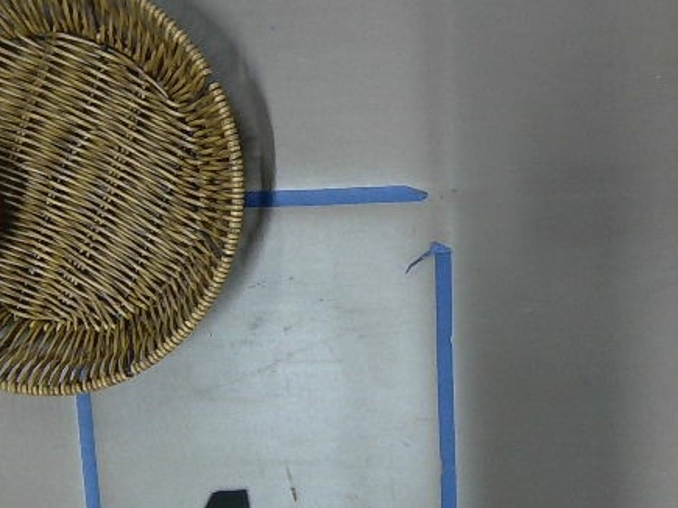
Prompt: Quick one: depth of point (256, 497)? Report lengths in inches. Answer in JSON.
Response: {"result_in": 18.5}

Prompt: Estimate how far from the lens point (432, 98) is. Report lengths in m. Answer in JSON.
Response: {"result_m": 0.425}

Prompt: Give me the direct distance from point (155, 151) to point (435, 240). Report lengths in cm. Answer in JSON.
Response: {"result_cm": 17.5}

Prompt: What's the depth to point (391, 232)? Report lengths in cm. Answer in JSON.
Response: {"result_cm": 43.8}

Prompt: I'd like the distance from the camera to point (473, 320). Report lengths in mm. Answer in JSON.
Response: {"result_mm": 437}

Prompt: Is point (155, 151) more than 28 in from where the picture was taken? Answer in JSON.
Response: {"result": false}

